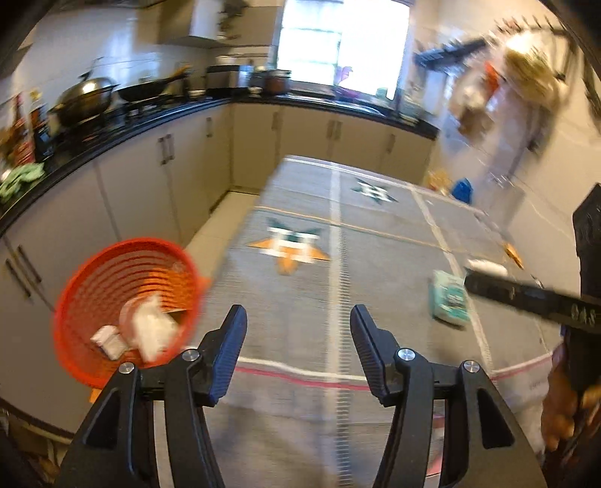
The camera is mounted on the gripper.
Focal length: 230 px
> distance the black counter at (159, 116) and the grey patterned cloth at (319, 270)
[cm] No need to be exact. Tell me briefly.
About 95 cm.
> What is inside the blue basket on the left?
The basket is red-orange; it holds crumpled white items.
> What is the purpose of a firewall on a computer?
A firewall monitors network traffic and blocks connections that are not permitted.
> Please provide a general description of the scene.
The photo shows a kitchen with pale cabinets, a dark counter and a bright window at the back. A table with a patterned grey covering stands in the centre, with a small packet on it. Black gripper fingers are visible in the foreground, and various items hang on the wall to the right.
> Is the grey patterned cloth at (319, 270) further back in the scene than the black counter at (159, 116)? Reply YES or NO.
NO.
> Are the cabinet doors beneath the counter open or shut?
The cabinet doors beneath the counter are shut.
